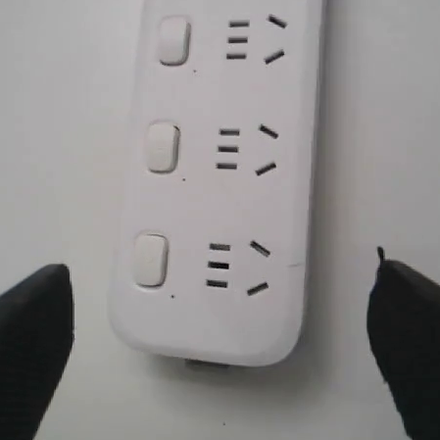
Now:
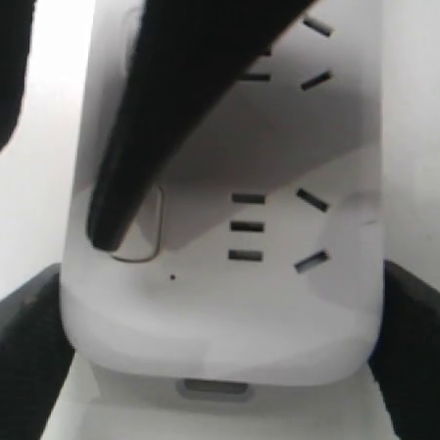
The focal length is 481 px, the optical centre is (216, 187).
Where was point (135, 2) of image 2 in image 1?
[167, 118]
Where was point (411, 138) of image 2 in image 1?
[379, 169]
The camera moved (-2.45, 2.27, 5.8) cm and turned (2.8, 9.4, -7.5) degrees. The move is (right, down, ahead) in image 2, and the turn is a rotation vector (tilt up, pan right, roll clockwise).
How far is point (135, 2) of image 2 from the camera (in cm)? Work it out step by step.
In image 1: (167, 118)
Lens distortion: small
With the camera's turn undone = (167, 118) rotated by (-2.8, -9.4, 7.5) degrees = (94, 129)
Shift in y = 129 − 2 = 127 px
Pixels from centre = 129 − 187 = -58 px
Depth = (focal length × move down − pixels from centre × move ahead) ÷ shift = (481 × 2.27 − (-58) × 5.8) ÷ 127 = (1091.87 − (-336.4)) ÷ 127 = 1428.27 ÷ 127 = 11.2 cm
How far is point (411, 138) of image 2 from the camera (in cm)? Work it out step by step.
In image 1: (379, 169)
Lens distortion: small
With the camera's turn undone = (379, 169) rotated by (-2.8, -9.4, 7.5) degrees = (295, 208)
Shift in x = 295 − 411 = -116 px
Pixels from centre = 295 − 216 = 79 px
Depth = (focal length × move right − pixels from centre × move ahead) ÷ shift = (481 × (-2.45) − 79 × 5.8) ÷ (-116) = (-1178.45 − 458.2) ÷ (-116) = -1636.65 ÷ (-116) = 14.1 cm
